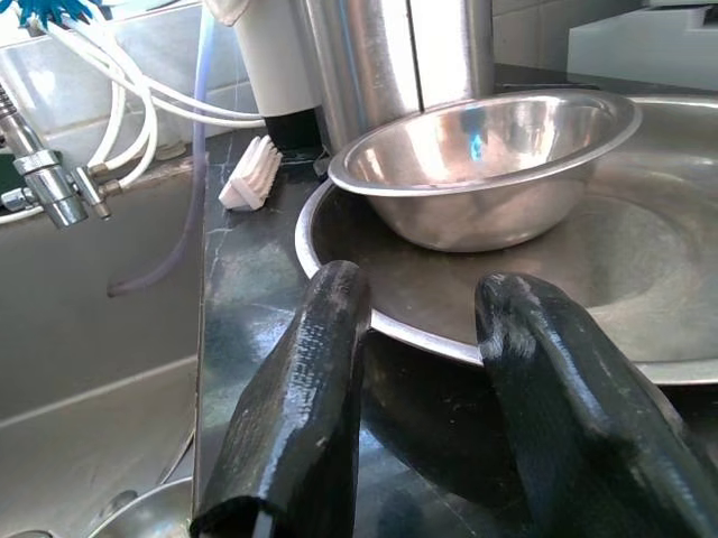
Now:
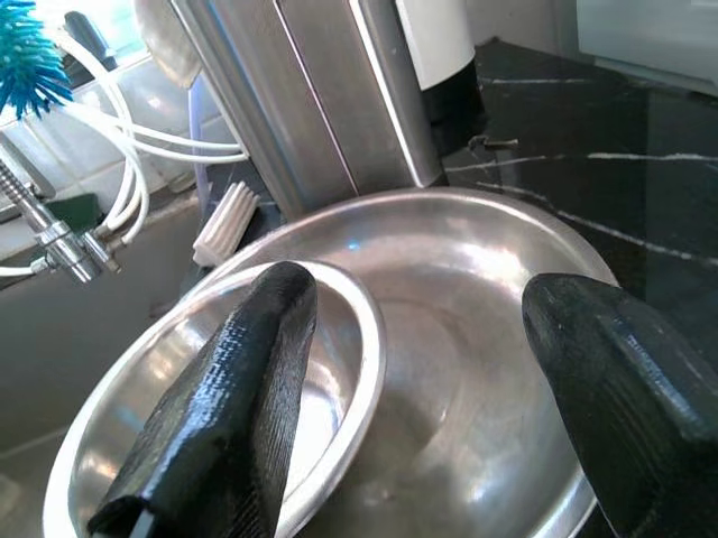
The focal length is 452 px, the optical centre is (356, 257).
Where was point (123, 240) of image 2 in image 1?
[121, 184]
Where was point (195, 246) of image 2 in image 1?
[231, 179]
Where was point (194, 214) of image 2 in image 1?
[184, 180]
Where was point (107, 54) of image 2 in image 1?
[103, 3]
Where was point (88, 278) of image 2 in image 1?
[70, 221]
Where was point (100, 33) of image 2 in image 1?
out of view
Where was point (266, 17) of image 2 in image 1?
out of view
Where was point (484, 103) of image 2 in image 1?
hidden
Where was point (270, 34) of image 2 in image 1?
out of view
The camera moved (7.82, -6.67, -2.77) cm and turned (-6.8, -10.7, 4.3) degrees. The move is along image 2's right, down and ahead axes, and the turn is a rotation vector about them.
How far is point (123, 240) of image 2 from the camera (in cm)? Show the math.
Same point in image 1: (121, 184)
Lens distortion: small
Corrected for the turn = (121, 184) rotated by (6.8, 10.7, -4.3) degrees = (209, 149)
Disparity in y = 149 − 240 = -91 px
Pixels from centre = 149 − 257 = -108 px
Depth = (focal length × move down − pixels from centre × move ahead) / disparity = (452 × (-6.67) − (-108) × (-2.77)) / (-91) = (-3014.84 − 299.16) / (-91) = -3314 / (-91) = 36.4 cm
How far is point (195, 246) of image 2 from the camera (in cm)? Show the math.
Same point in image 1: (231, 179)
Lens distortion: small
Corrected for the turn = (231, 179) rotated by (6.8, 10.7, -4.3) degrees = (309, 132)
Disparity in x = 309 − 195 = 114 px
Pixels from centre = 309 − 356 = -47 px
Depth = (focal length × move right − pixels from centre × move ahead) / disparity = (452 × 7.82 − (-47) × (-2.77)) / 114 = (3534.64 − 130.19) / 114 = 3404.45 / 114 = 29.9 cm
